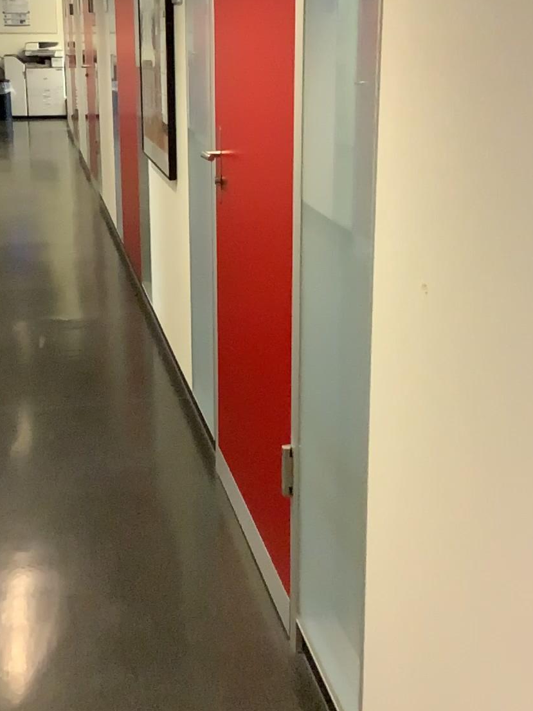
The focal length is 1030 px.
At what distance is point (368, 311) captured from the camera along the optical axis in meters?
1.76

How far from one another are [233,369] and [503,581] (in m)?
1.73

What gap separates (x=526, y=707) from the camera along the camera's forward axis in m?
1.26

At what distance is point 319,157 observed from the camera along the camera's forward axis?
203cm

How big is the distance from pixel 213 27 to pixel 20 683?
1.74 m

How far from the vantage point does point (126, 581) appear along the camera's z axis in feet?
8.99

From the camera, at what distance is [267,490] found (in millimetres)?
2769

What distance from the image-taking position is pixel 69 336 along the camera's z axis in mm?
4837

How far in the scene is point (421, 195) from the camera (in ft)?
4.87

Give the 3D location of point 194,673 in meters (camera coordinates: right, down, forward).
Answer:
(-0.16, 0.72, 2.38)

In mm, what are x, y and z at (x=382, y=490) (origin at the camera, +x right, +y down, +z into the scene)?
(194, 224, 1753)

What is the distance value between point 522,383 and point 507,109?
1.05 feet

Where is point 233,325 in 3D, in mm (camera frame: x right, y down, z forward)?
(-96, -84, 2942)

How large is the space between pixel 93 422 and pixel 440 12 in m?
2.68

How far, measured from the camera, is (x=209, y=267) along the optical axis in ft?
10.3

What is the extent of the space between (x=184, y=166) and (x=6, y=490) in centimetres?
125

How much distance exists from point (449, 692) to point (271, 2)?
1.65m

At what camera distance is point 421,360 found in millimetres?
1537
